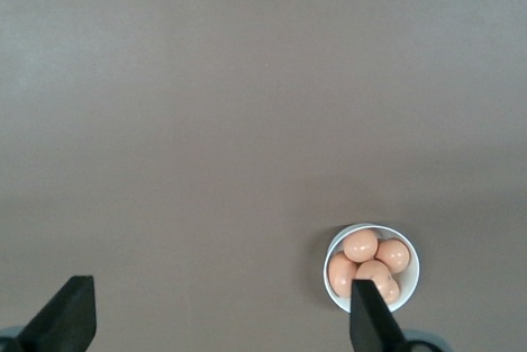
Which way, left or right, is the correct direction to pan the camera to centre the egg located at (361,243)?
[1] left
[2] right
2
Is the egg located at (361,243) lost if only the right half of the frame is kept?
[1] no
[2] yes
1
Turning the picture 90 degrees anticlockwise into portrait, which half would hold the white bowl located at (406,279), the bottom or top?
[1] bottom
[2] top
2
